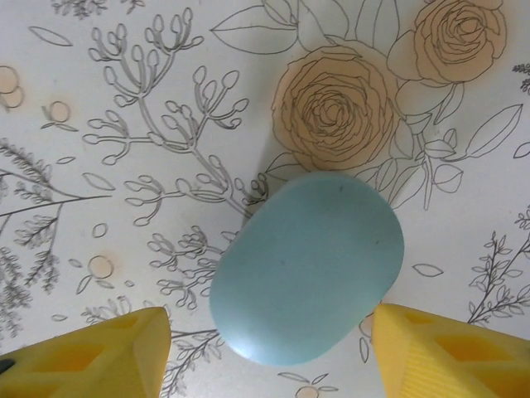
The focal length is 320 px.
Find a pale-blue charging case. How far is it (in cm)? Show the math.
Location: (310, 249)
Endpoints: (229, 346), (379, 196)
Size in pixels = √((379 - 229)² + (346 - 196)²) = 212 px
Actual size ≈ 5.1 cm
Depth = focal length × actual size / size in pixels = 320 × 5.1 / 212 = 7.7 cm
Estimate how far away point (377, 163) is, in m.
0.102
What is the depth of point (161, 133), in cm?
10.5
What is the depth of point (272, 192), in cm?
10.6
